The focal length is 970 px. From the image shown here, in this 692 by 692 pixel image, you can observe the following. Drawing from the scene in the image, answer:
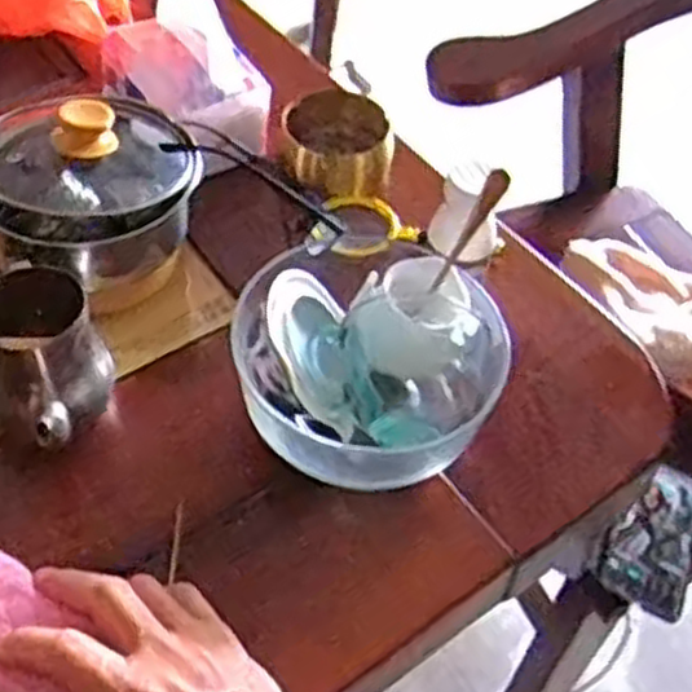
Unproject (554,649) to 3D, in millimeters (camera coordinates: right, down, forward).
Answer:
(224, 324, 1127)

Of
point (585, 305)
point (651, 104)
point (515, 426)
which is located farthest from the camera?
point (651, 104)

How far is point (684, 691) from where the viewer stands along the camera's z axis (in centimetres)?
121.0

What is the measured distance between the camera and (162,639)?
517 millimetres

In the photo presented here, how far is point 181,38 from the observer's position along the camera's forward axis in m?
0.764

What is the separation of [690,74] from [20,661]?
1.040 m

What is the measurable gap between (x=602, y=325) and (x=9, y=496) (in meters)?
0.443

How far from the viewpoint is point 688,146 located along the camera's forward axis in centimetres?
127.8

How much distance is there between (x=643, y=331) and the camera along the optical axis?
1025mm

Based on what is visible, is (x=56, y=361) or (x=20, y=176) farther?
(x=20, y=176)

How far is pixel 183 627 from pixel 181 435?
17.3 cm

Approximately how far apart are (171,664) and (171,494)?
0.183 m

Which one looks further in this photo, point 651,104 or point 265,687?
point 651,104

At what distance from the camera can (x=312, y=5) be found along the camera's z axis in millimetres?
1505

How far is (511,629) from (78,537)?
0.681m

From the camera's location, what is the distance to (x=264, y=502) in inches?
26.58

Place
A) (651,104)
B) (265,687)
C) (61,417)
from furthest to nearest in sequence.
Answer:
1. (651,104)
2. (61,417)
3. (265,687)

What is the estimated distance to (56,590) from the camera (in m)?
0.530

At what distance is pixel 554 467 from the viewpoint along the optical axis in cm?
67.5

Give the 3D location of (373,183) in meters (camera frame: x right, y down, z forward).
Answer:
(0.023, -0.139, 0.810)

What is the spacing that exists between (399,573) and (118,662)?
0.711ft

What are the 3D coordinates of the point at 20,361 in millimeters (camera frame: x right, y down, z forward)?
(-200, 9, 588)

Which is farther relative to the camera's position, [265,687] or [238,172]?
[238,172]
